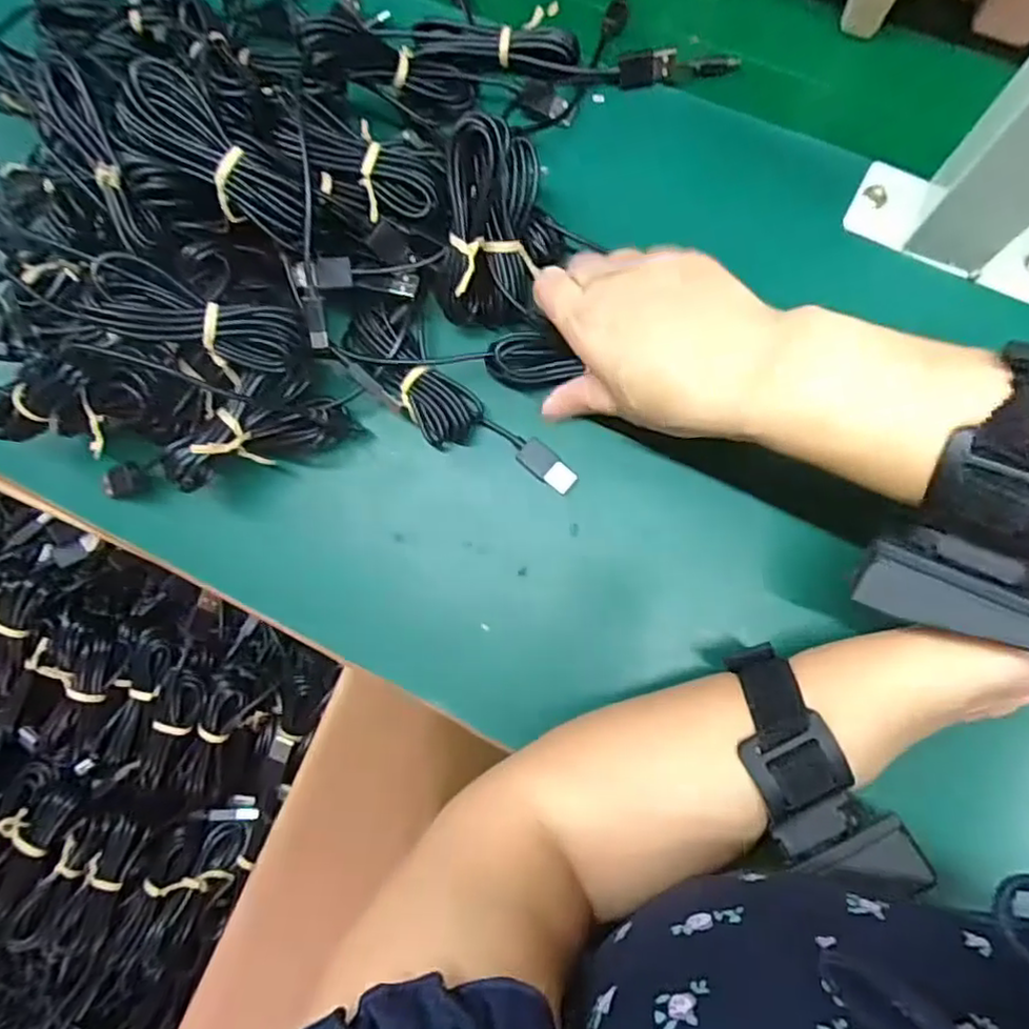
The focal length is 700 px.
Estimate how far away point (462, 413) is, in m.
0.342
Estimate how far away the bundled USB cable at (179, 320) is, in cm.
31.4
